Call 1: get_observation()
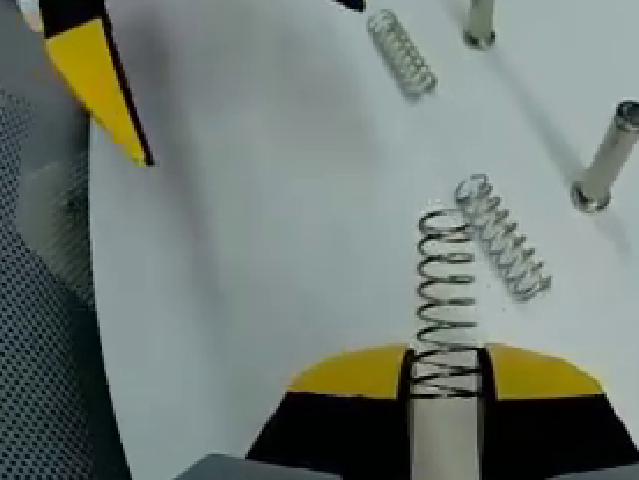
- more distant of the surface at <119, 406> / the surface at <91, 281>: the surface at <91, 281>
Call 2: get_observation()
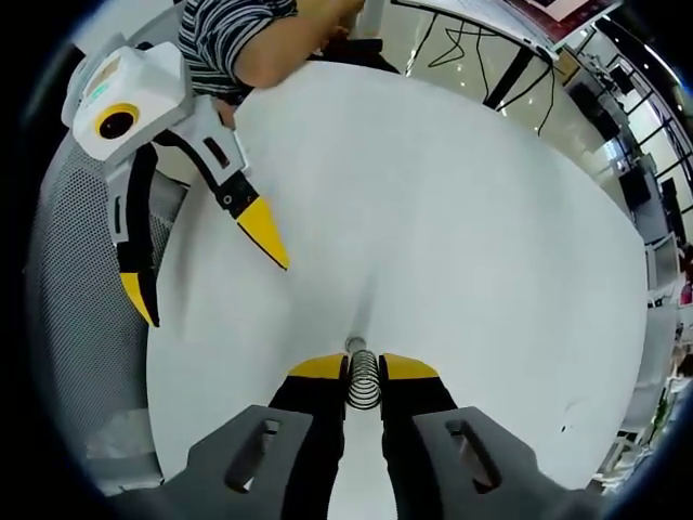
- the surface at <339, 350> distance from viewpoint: 18 cm
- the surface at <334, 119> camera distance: 23 cm
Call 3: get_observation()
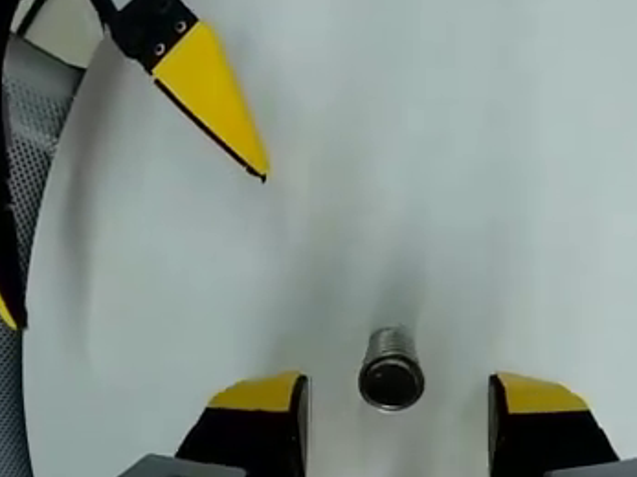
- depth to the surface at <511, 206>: 14 cm
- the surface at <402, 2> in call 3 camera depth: 16 cm
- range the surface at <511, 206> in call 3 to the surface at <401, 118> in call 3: 6 cm
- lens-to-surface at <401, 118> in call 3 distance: 15 cm
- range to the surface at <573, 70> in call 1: 21 cm
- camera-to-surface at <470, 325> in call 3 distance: 13 cm
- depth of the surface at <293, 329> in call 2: 18 cm
